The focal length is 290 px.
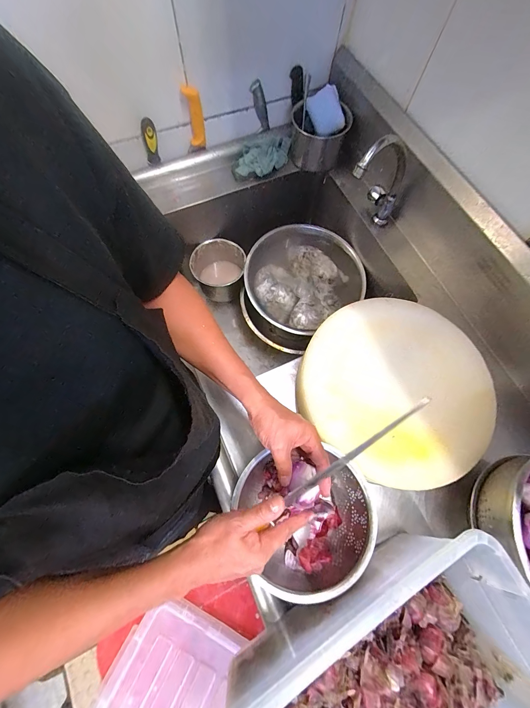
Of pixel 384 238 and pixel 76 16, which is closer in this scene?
pixel 76 16

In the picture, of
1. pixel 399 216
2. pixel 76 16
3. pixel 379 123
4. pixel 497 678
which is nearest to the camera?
pixel 497 678

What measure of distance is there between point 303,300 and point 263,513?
58.9cm

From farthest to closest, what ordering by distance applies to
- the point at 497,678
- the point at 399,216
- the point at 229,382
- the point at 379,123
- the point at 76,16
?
the point at 399,216, the point at 379,123, the point at 76,16, the point at 497,678, the point at 229,382

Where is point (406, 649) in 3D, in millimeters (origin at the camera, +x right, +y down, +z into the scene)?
(203, 424, 410)

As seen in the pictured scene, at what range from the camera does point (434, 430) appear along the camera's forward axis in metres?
0.520

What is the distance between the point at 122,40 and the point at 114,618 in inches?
36.17

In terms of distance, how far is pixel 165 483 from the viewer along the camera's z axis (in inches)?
12.35

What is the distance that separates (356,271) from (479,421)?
51.1 cm

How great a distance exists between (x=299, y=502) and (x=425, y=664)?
331 millimetres

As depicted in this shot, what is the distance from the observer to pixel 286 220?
2.784 ft

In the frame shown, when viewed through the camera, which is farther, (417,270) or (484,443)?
(417,270)

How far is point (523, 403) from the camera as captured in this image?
616mm

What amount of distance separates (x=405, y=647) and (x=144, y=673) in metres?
0.575

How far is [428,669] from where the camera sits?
0.422 metres

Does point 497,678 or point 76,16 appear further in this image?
point 76,16

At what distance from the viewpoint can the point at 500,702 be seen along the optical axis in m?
0.438

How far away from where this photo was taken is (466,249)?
23.75 inches

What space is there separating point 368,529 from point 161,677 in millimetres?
594

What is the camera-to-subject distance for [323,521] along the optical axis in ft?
1.583

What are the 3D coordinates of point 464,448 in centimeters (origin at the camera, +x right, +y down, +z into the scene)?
(35.4, 16.8, 50.6)

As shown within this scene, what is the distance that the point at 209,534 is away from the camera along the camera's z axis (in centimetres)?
32.4

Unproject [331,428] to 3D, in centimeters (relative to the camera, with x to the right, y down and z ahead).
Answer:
(11.6, 13.1, 50.1)
